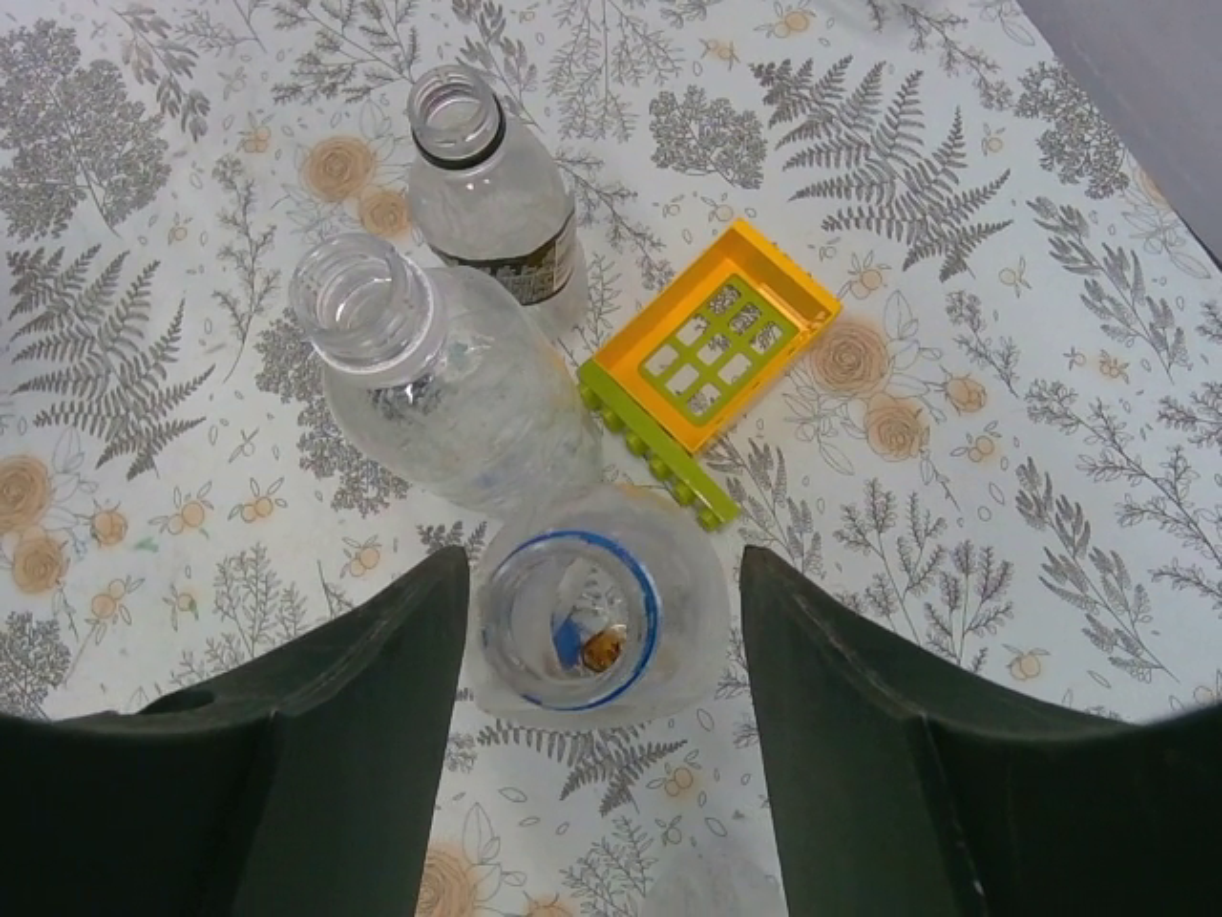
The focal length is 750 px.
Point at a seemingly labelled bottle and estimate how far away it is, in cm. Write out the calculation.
Location: (489, 199)
Opposite edges: (440, 255), (549, 153)
Apparent size = sqrt((549 - 440)^2 + (255 - 153)^2) = 149 px
True size ≈ 5.5 cm
Distance = focal length * true size / apparent size = 750 * 5.5 / 149 = 27.7 cm
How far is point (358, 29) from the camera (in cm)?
42.4
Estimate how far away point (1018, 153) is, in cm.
38.0
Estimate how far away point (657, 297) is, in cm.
34.6
